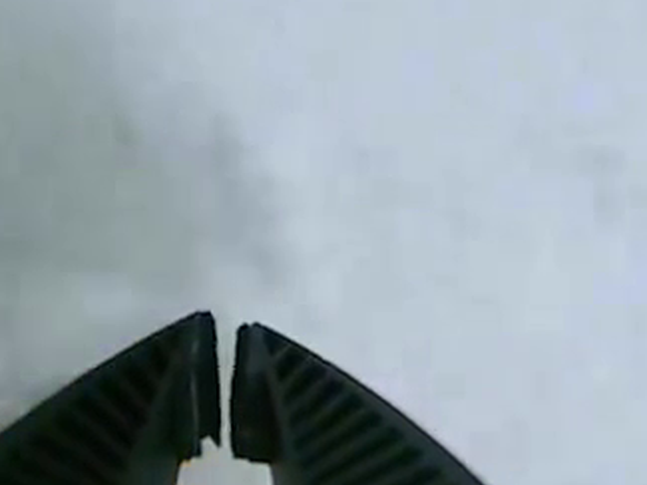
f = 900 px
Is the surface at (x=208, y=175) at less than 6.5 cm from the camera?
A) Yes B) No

B) No

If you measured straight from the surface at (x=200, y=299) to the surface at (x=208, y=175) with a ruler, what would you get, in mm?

20 mm

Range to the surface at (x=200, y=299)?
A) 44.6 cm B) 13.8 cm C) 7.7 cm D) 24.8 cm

B) 13.8 cm

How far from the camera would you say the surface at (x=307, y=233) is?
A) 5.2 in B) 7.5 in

A) 5.2 in

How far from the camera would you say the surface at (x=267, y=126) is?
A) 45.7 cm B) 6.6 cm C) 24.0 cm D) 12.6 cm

D) 12.6 cm

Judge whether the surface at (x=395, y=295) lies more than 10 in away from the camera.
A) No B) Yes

A) No

